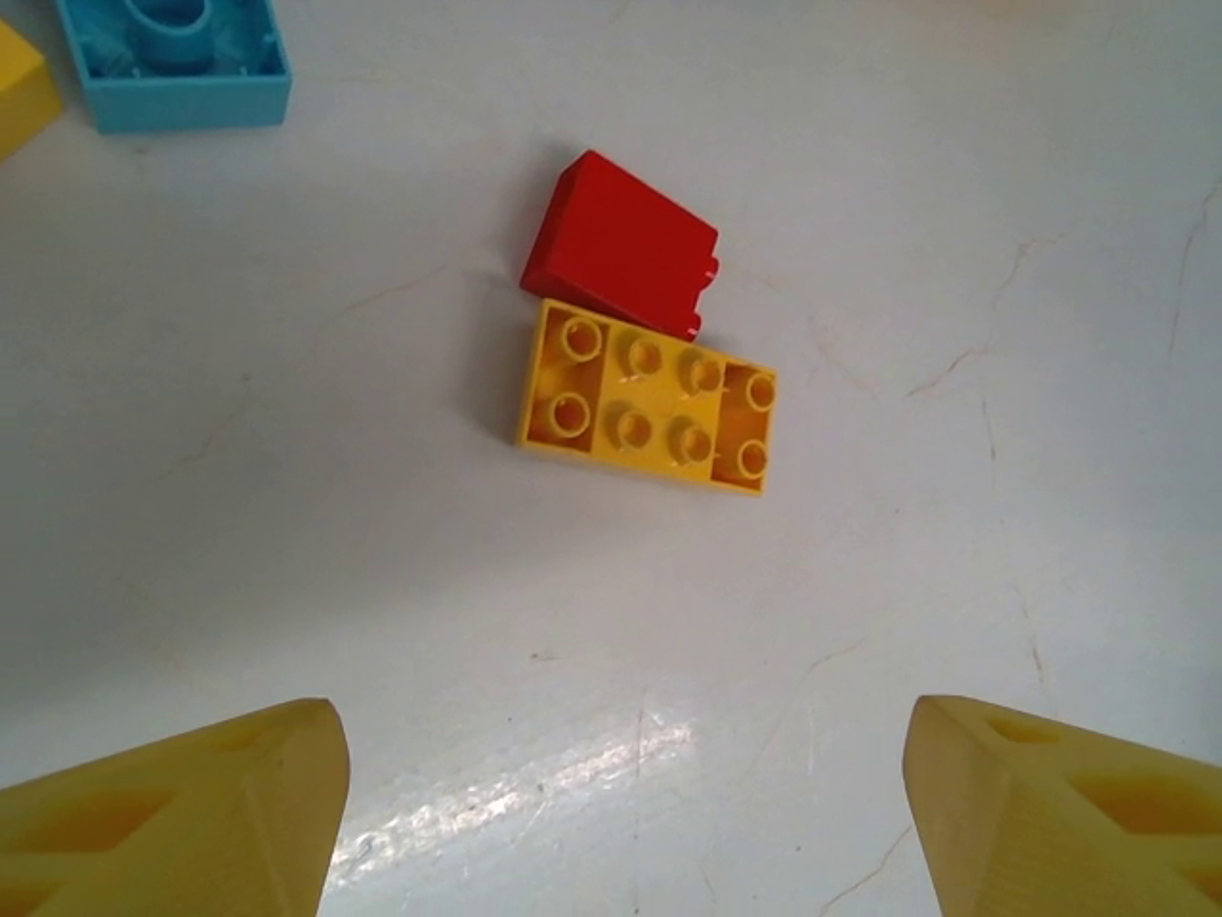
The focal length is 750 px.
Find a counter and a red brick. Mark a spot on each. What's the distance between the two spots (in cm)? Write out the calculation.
Counter: pixel (995, 230), depth ≈ 26.0 cm
Red brick: pixel (621, 243), depth ≈ 17.0 cm
Offset across the image ≈ 13.5 cm
Depth offset = 26.0 - 17.0 = 9.0 cm
Distance = √(offset across the image² + depth offset²) = √(13.5² + 9.0²) = 16.2 cm
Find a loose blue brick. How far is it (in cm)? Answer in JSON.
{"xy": [176, 56], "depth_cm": 12.5}
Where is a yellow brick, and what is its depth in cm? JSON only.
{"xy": [648, 398], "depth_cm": 16.7}
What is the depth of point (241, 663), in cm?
14.3
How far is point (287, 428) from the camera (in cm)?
14.9
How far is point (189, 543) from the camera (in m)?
0.140
